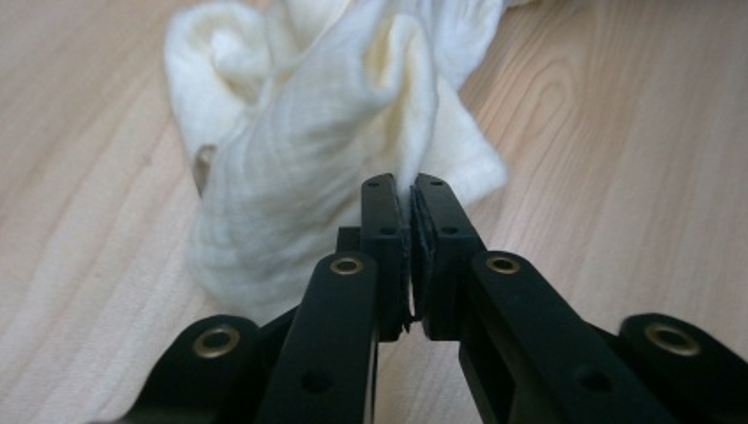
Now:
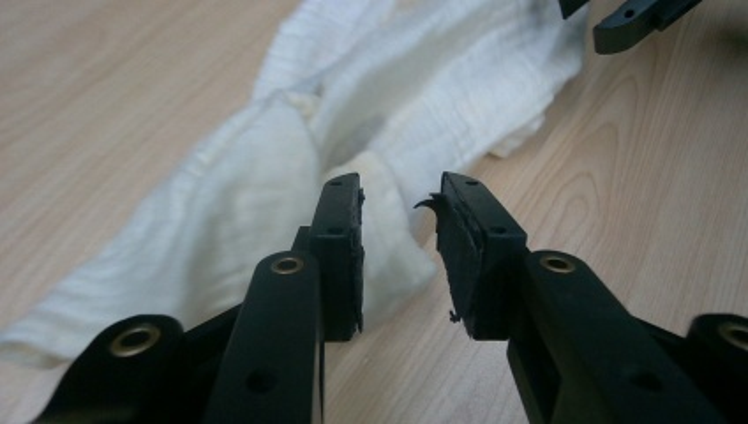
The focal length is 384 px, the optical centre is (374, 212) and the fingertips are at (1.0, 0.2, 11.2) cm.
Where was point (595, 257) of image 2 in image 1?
[573, 143]
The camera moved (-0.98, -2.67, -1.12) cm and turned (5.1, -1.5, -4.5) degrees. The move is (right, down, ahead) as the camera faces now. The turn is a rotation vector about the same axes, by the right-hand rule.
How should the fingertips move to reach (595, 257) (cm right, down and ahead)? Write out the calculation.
Match in image 1: (573, 143)
Lens distortion: small
With the camera's turn undone = (573, 143) rotated by (-5.1, 1.5, 4.5) degrees = (587, 193)
Disparity in y = 193 − 257 = -64 px
Pixels from centre = 193 − 212 = -19 px
Depth = (focal length × move down − pixels from centre × move ahead) ÷ disparity = (384 × (-2.67) − (-19) × (-1.12)) ÷ (-64) = (-1025.28 − 21.28) ÷ (-64) = -1046.56 ÷ (-64) = 16.4 cm
Right of the camera = (x − centre x) × depth ÷ focal length = (595 − 374) × 16.4 ÷ 384 = 9.4 cm
Down from the camera = (y − centre y) × depth ÷ focal length = (257 − 212) × 16.4 ÷ 384 = 1.9 cm
Offset = (right, down, depth) − fingertips = (9.4, 1.9, 16.4) − (1.0, 0.2, 11.2) = (8.4, 1.7, 5.2) cm
Between the fingers? no
